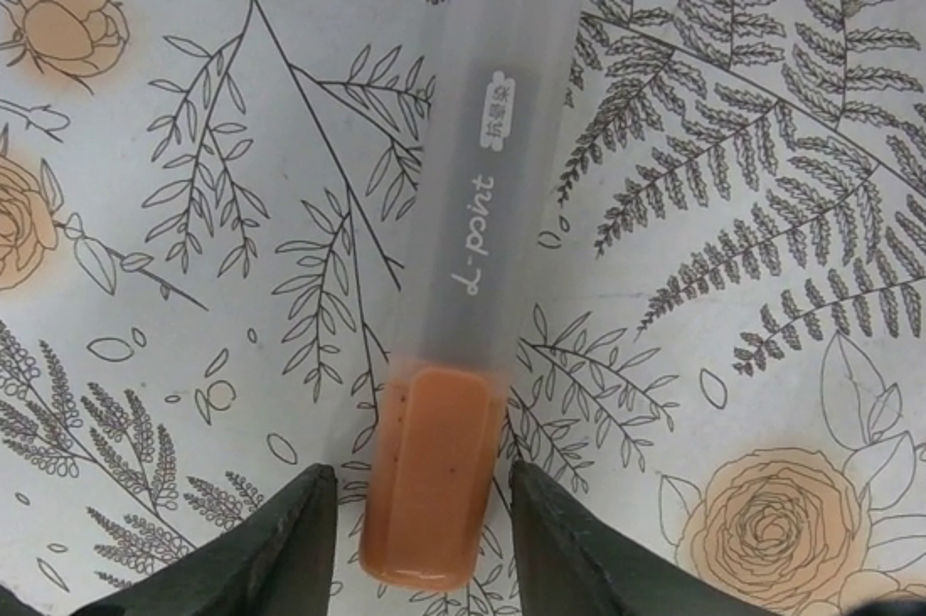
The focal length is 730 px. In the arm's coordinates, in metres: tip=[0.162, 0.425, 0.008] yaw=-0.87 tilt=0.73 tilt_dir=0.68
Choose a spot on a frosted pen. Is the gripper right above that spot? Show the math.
Frosted pen: at (510, 21)
Where the gripper would land: (422, 481)
Error right in the picture ≈ 0.017 m
Error up in the picture ≈ 0.089 m
Picture right, in the arm's axes = (cos(yaw), sin(yaw)) = (cos(-0.87), sin(-0.87)) = (0.645, -0.764)
Picture up, in the arm's axes = (-sin(yaw), cos(yaw)) = (0.764, 0.645)
Move = error right × picture right + error up × picture up = 0.017 × (0.645, -0.764) + 0.089 × (0.764, 0.645) = (0.079, 0.044) m
Target = tip + move = (0.162, 0.425) + (0.079, 0.044) = (0.241, 0.469) m
Distance to move = √(0.079² + 0.044²) = 0.090 m
Lined up (within 0.02 m)? 0.090 ≥ 0.02, so no
